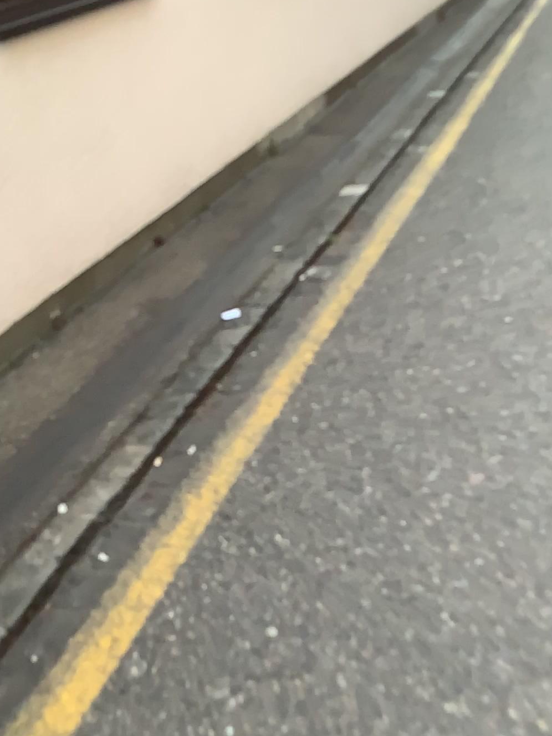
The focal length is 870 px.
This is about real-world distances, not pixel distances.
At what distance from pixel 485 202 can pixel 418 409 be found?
195cm

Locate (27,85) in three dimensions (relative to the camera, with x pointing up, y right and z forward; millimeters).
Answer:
(981, -863, 3025)

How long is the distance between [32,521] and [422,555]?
0.99 meters

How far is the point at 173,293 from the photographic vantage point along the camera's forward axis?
3503 mm

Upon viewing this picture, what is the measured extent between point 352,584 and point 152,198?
8.33ft

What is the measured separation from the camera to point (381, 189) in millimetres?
4556

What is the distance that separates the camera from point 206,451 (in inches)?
97.5

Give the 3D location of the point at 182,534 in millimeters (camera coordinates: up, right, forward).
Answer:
(-414, -234, 2141)

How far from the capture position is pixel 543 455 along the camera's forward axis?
2229mm

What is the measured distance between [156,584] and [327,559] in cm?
40

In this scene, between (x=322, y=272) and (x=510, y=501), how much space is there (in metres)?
1.75

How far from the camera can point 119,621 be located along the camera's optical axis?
6.14 feet

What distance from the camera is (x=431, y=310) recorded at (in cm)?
314

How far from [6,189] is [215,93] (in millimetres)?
1905

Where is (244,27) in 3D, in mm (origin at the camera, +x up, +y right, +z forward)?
(1885, -178, 4878)

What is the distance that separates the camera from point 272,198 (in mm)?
4572

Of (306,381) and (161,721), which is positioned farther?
(306,381)

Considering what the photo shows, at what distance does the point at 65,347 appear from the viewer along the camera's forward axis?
313cm

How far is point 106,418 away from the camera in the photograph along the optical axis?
2.65m
